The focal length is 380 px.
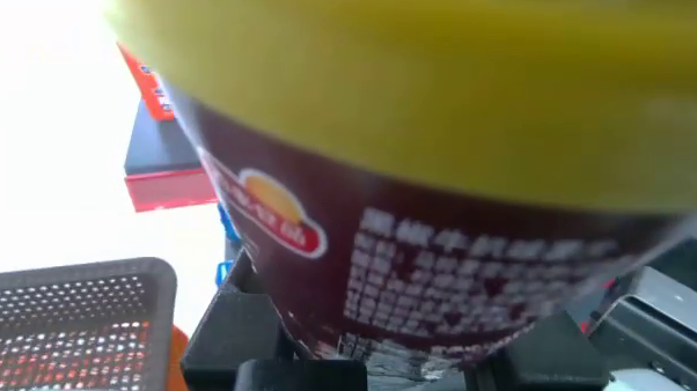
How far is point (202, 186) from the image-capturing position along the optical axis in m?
0.389

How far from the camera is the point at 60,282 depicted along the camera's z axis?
1.118 ft

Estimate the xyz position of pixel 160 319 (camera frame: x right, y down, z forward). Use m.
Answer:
(-0.174, 0.115, 0.345)

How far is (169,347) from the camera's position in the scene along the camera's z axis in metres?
0.336

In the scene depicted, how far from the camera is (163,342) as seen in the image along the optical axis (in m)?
0.332

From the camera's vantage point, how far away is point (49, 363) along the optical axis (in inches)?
14.57

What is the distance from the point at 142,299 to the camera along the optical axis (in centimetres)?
37.1

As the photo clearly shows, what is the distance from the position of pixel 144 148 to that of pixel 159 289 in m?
0.146

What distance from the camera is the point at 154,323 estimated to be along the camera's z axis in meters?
0.344

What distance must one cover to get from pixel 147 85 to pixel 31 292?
0.223m

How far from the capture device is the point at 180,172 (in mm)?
376

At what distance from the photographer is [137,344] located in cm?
37.9

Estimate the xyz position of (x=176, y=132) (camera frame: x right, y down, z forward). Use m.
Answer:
(-0.185, -0.068, 0.407)

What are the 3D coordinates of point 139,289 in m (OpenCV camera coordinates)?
(-0.204, 0.092, 0.365)
